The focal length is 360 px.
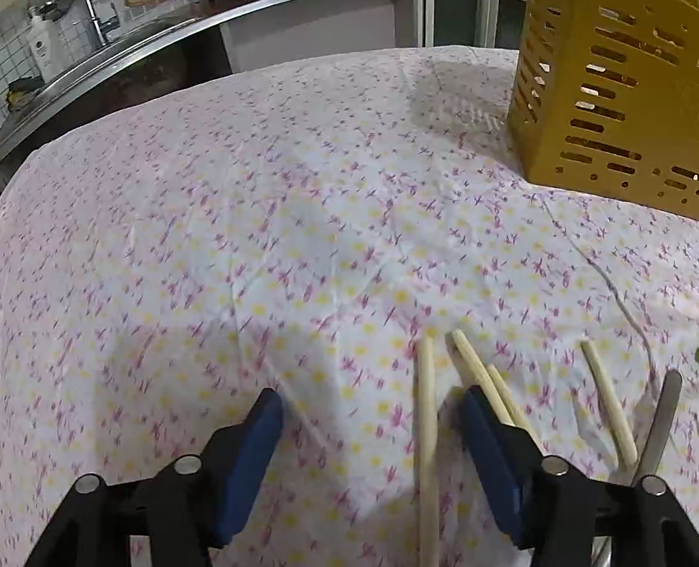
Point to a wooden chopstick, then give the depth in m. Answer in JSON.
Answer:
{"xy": [426, 460], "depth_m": 0.103}

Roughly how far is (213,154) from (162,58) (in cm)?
70.3

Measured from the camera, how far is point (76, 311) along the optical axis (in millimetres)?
150

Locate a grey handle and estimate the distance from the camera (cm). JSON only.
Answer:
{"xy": [665, 424], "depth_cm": 8.9}

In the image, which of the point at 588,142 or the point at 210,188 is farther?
the point at 210,188

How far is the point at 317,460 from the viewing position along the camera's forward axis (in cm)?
10.6

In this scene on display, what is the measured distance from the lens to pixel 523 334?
0.410ft

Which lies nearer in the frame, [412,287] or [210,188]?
[412,287]

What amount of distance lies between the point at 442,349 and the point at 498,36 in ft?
4.554

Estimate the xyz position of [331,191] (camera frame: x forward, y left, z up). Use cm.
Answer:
(17.6, 0.9, 4.6)

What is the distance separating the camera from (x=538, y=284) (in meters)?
0.137

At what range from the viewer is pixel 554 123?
0.147 meters

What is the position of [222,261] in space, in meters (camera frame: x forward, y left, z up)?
(0.156, 0.057, 0.010)

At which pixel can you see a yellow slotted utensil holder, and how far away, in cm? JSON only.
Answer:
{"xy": [641, 77], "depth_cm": 10.8}

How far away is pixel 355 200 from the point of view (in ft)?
0.562

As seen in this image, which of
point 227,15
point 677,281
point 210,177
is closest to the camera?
point 677,281

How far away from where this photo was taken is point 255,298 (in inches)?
5.66

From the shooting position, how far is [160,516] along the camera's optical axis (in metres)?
0.055

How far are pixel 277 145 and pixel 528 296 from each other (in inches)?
6.36

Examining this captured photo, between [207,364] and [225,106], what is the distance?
0.214m
